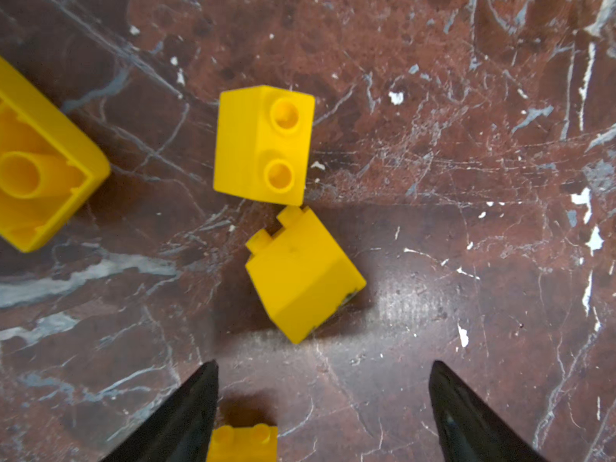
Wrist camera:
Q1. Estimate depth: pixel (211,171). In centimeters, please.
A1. About 10.7 centimeters from the camera.

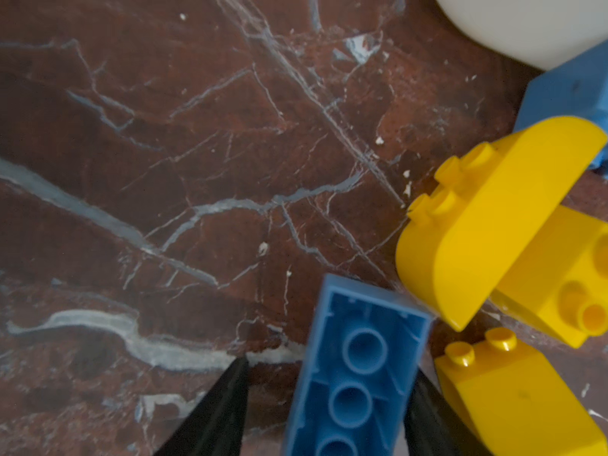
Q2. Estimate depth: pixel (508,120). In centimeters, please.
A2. About 9.3 centimeters from the camera.

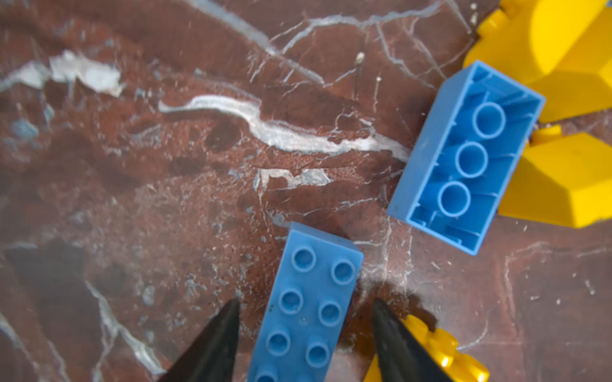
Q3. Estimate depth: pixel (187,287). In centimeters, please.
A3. About 10.4 centimeters from the camera.

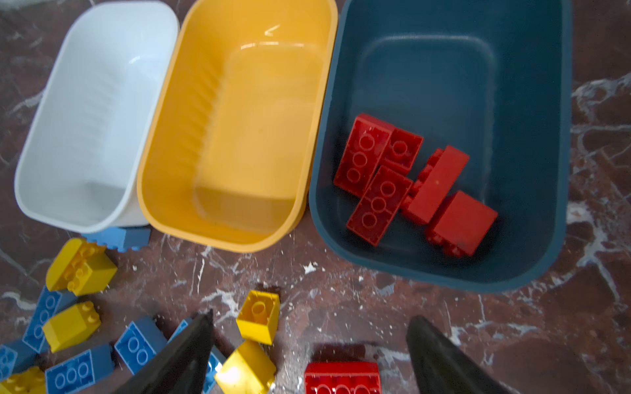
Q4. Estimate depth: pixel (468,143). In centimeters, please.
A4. About 21.4 centimeters from the camera.

